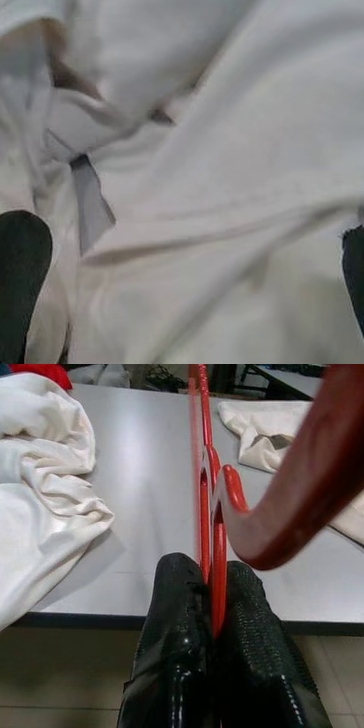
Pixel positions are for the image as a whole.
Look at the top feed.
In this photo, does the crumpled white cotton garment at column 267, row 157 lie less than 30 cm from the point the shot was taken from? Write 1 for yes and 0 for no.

1

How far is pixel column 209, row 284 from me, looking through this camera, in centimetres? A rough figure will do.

Estimated at 13 cm.

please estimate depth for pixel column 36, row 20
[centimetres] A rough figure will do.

18 cm, roughly.

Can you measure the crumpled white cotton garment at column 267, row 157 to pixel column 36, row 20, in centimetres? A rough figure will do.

Just about 10 cm.

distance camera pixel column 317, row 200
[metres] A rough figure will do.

The depth is 0.13 m.

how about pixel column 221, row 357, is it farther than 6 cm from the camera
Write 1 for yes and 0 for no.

1

